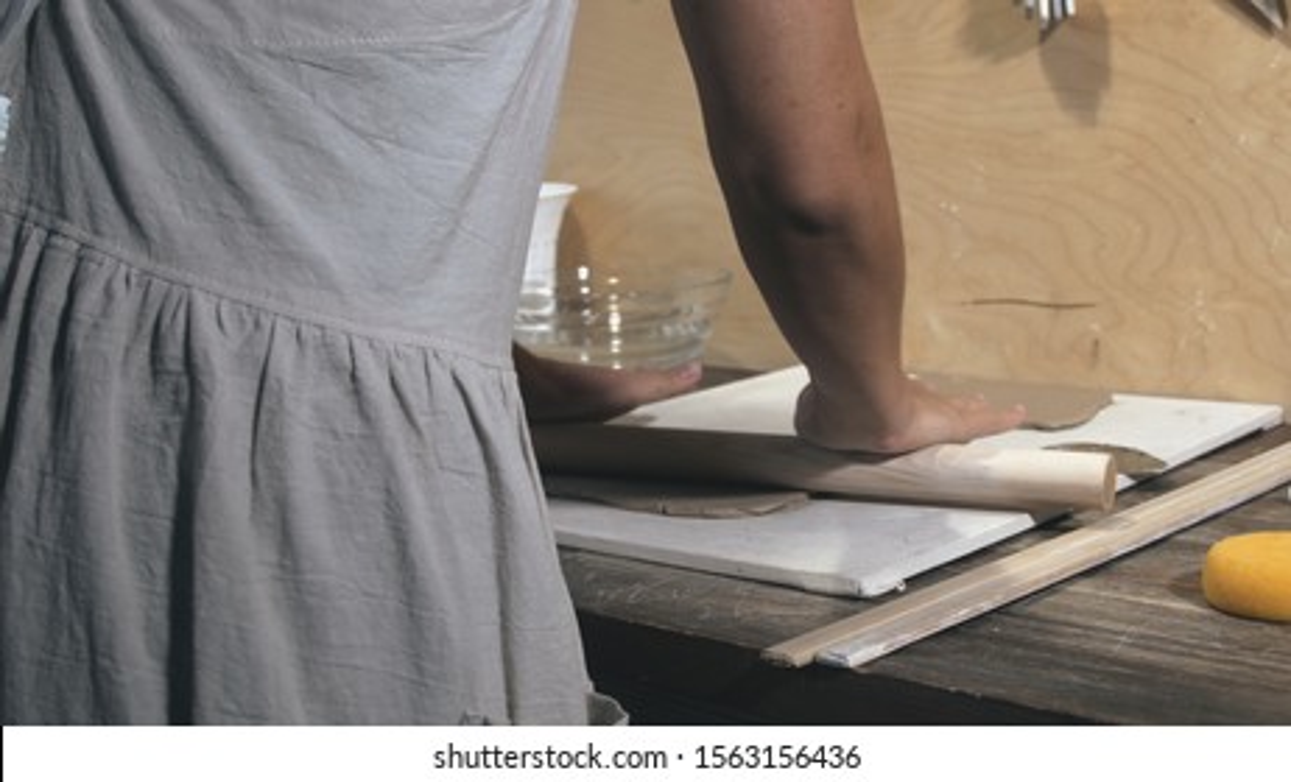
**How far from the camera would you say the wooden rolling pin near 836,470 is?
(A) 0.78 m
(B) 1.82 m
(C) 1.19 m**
B

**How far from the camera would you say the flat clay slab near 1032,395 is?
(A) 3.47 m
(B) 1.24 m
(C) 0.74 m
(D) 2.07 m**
D

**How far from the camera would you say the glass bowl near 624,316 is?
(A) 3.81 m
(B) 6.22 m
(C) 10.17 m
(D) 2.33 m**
D

